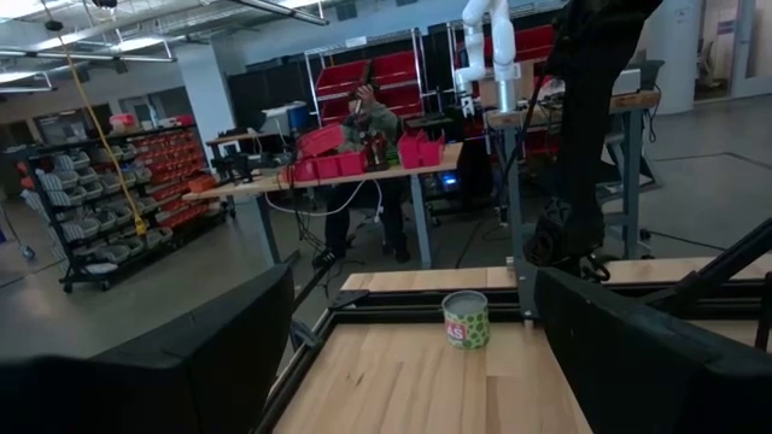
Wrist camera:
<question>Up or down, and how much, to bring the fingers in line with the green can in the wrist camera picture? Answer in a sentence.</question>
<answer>Moving 25.3 cm down aligns it.</answer>
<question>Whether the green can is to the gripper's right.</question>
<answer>yes</answer>
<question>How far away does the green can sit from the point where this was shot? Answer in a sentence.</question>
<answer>It's 53.1 cm away.</answer>
